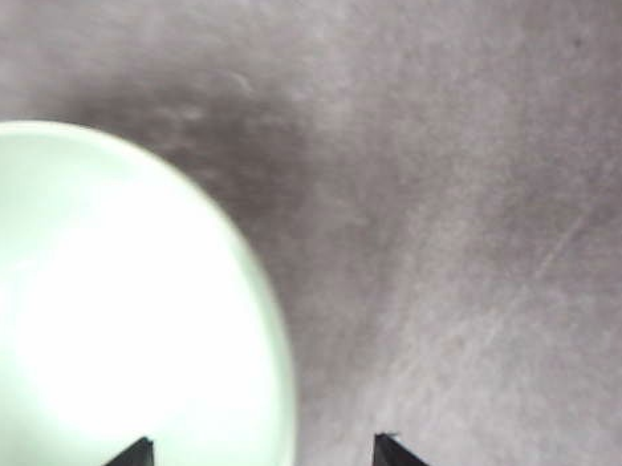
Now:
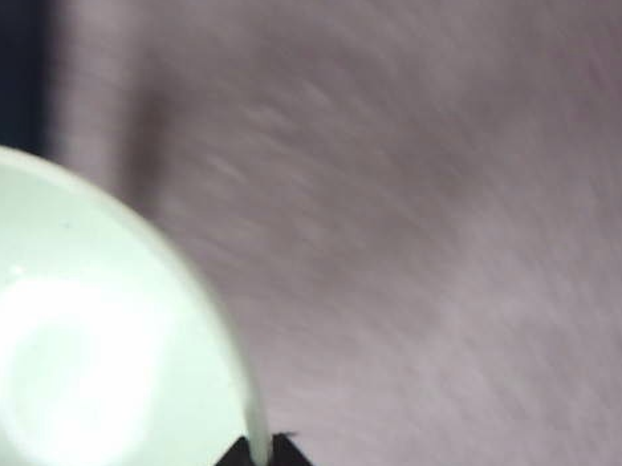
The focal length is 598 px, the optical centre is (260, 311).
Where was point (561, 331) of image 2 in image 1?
[556, 351]
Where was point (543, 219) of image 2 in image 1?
[518, 208]
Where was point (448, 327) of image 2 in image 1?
[411, 353]
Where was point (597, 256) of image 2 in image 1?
[593, 252]
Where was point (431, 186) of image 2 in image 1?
[375, 176]
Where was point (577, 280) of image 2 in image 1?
[570, 284]
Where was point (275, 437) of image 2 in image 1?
on the gripper
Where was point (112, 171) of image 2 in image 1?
out of view
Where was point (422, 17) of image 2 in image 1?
out of view
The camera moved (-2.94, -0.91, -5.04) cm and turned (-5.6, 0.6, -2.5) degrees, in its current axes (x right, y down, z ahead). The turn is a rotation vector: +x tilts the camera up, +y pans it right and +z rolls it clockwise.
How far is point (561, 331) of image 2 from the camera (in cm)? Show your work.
Match in image 1: (556, 351)
Lens distortion: small
With the camera's turn undone = (556, 351) rotated by (5.6, -0.6, 2.5) degrees = (547, 305)
Shift in y = 305 − 331 = -26 px
Pixels from centre = 305 − 311 = -6 px
Depth = (focal length × move down − pixels from centre × move ahead) ÷ shift = (598 × (-0.91) − (-6) × (-5.04)) ÷ (-26) = (-544.18 − 30.24) ÷ (-26) = -574.42 ÷ (-26) = 22.1 cm
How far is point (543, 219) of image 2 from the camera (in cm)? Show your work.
Match in image 1: (518, 208)
Lens distortion: small
With the camera's turn undone = (518, 208) rotated by (5.6, -0.6, 2.5) degrees = (522, 159)
Shift in y = 159 − 219 = -60 px
Pixels from centre = 159 − 311 = -152 px
Depth = (focal length × move down − pixels from centre × move ahead) ÷ shift = (598 × (-0.91) − (-152) × (-5.04)) ÷ (-60) = (-544.18 − 766.08) ÷ (-60) = -1310.26 ÷ (-60) = 21.8 cm
